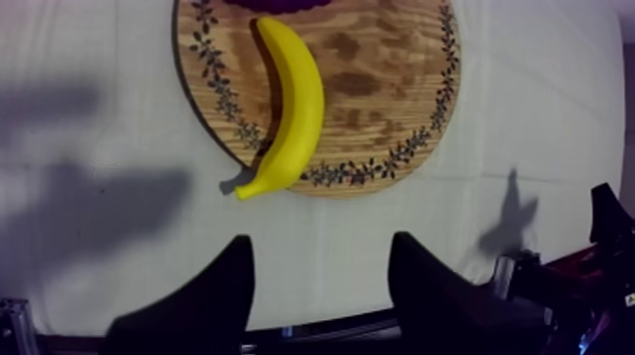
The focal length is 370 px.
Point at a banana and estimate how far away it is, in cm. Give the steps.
Location: (296, 103)
Edges: (274, 190), (295, 32)
Apparent span = sqrt((295 - 274)^2 + (190 - 32)^2) = 159 px
True span: about 13.9 cm
Depth = focal length * true span / apparent span = 370 * 13.9 / 159 = 32.3 cm
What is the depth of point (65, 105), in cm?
24.6
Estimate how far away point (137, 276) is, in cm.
28.4
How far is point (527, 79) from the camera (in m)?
0.522
